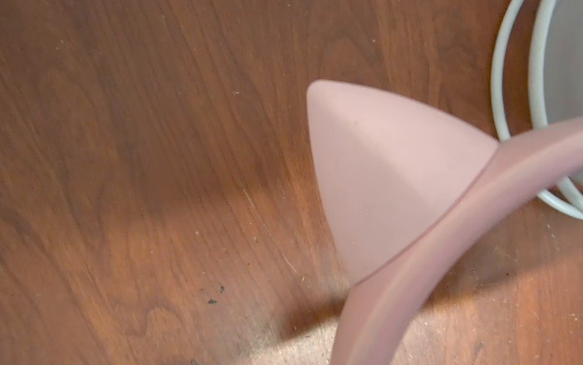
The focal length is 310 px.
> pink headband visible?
yes
